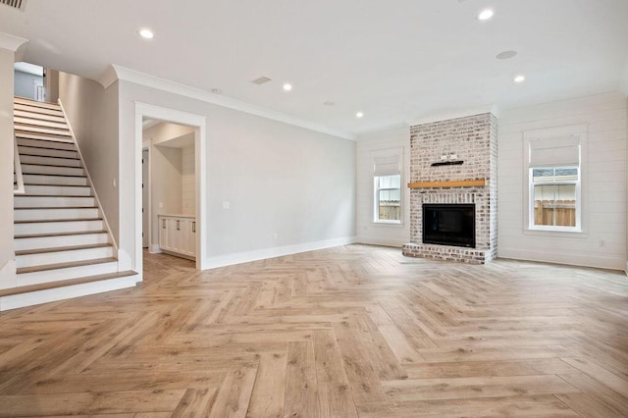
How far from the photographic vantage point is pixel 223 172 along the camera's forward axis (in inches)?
214

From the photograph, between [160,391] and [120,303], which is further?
[120,303]

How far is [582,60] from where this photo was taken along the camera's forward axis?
13.1 feet

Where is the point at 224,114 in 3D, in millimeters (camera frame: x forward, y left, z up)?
(5449, 1575, 1661)

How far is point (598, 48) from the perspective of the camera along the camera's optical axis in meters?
3.69

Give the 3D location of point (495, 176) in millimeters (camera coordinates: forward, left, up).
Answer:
(6129, -3573, 649)

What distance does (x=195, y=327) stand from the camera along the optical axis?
9.22 feet

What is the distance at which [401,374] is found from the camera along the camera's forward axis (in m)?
2.05

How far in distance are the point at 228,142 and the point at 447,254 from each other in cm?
462

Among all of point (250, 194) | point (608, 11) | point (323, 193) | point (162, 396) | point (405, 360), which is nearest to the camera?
point (162, 396)

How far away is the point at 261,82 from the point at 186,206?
4021 millimetres

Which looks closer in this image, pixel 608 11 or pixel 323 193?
pixel 608 11

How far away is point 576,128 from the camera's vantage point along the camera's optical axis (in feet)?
17.8

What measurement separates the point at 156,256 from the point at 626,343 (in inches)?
277

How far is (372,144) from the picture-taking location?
815 centimetres

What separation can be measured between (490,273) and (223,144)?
4902 millimetres

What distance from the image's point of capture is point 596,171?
17.2ft

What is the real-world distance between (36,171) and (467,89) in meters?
7.25

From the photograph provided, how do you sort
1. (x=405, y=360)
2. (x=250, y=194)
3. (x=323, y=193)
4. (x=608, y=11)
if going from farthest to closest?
(x=323, y=193), (x=250, y=194), (x=608, y=11), (x=405, y=360)

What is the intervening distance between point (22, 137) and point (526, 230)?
964 centimetres

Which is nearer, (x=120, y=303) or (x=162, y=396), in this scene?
(x=162, y=396)

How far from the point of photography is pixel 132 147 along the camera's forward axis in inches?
172

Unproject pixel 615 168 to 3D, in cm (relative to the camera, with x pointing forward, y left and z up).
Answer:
(509, -495, 67)
